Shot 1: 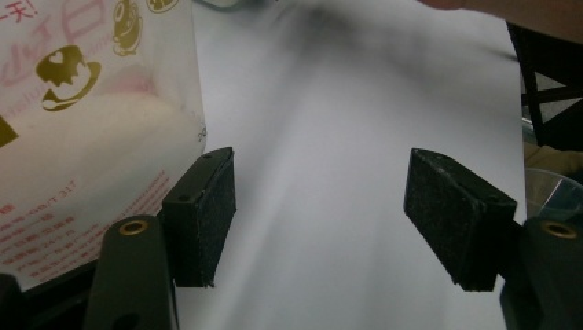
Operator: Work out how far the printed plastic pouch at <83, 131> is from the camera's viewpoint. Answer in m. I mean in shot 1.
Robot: 0.076 m
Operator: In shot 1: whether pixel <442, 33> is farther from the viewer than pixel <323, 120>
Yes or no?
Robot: yes
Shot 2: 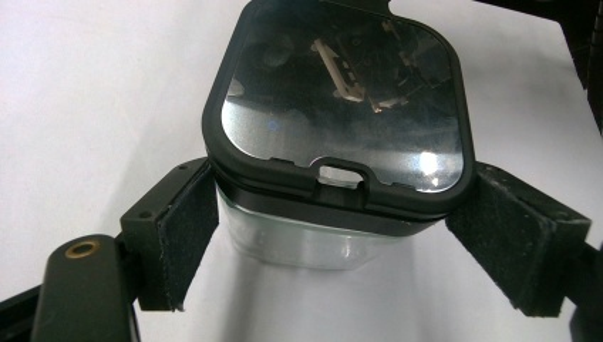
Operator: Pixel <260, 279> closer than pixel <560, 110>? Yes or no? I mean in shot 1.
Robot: yes
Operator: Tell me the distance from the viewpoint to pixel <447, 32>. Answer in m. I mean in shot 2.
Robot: 0.244 m
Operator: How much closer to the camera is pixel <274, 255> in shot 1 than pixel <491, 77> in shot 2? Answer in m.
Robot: 0.052 m
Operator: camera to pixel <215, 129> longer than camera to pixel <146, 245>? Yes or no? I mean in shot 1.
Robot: yes
